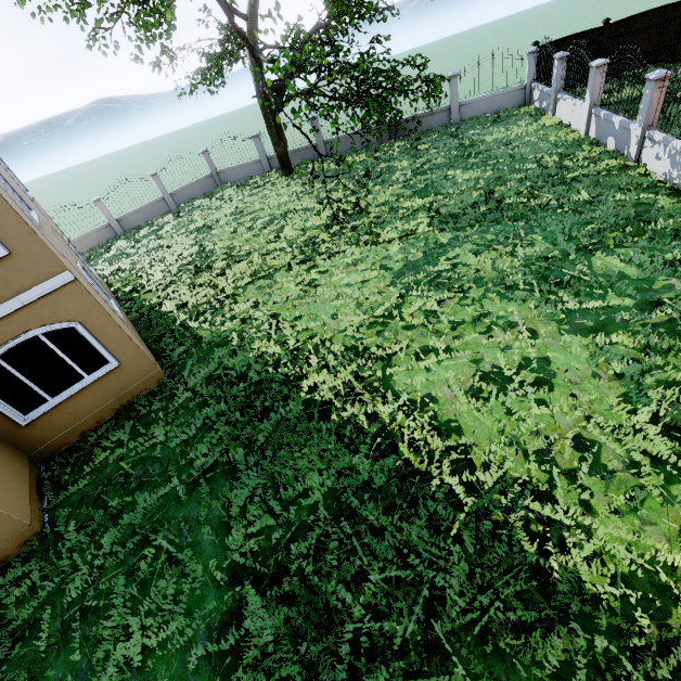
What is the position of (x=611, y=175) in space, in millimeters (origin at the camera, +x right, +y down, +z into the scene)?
(8213, -5019, 10546)

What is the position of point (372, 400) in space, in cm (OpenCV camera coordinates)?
(65, 121, 700)

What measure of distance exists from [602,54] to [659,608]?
22908mm

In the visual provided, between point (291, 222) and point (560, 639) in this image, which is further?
point (291, 222)

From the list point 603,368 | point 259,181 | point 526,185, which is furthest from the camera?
point 259,181

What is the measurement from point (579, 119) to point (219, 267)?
15005mm

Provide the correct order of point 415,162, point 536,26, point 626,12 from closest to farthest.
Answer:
point 415,162 < point 626,12 < point 536,26

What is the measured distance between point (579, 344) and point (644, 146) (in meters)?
7.97

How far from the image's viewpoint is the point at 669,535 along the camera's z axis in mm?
4312

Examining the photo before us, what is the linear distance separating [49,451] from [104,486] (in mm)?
2198

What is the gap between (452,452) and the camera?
5604mm

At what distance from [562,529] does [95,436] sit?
9.39 m

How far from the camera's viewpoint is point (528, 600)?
13.9 feet

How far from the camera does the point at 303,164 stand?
69.7ft

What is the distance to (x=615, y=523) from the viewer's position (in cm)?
429

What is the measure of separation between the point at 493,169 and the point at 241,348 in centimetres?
1144

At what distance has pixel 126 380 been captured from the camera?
855cm

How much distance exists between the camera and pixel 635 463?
4959mm

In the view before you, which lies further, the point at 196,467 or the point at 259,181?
the point at 259,181

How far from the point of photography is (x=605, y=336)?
657cm

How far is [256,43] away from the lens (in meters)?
16.8

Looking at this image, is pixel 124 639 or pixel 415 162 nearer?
pixel 124 639

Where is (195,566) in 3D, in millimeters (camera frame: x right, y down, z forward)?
(-2219, 3466, 5310)
